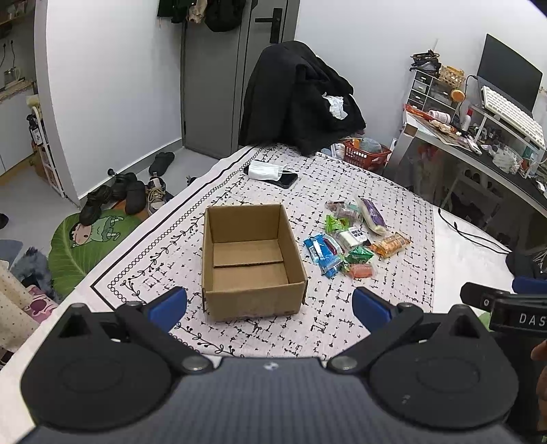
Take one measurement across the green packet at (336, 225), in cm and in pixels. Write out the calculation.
Actual size ≈ 6.0 cm
Edge pixels: (324, 223), (348, 227)
Apparent size = √((348 - 324)² + (227 - 223)²) = 24 px
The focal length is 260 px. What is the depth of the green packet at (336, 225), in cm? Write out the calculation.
Depth = focal length × actual size / apparent size = 260 × 6.0 / 24 = 65.0 cm
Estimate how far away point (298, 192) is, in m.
0.717
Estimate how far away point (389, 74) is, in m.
0.935
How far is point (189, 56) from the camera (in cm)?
136.8
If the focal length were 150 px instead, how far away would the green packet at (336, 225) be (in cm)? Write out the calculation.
Depth = focal length × actual size / apparent size = 150 × 6.0 / 24 = 37.5 cm
